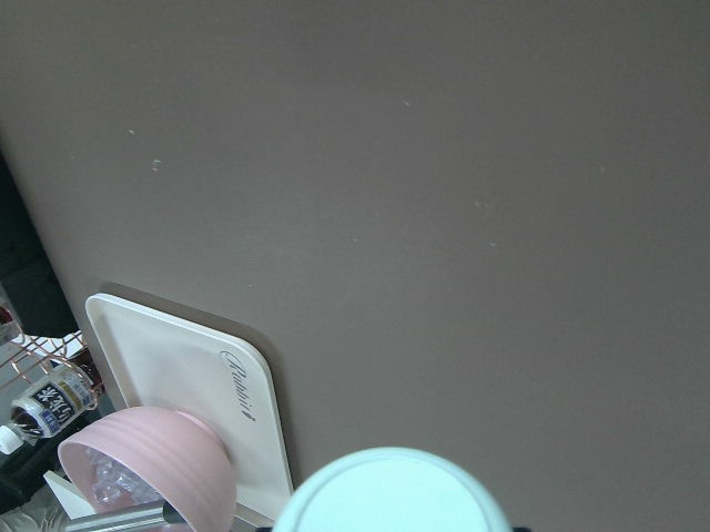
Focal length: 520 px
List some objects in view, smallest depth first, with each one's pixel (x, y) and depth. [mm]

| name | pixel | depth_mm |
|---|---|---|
| pink bowl | [176, 453] | 485 |
| white tray | [154, 358] | 519 |
| plastic bottle | [49, 405] | 593 |

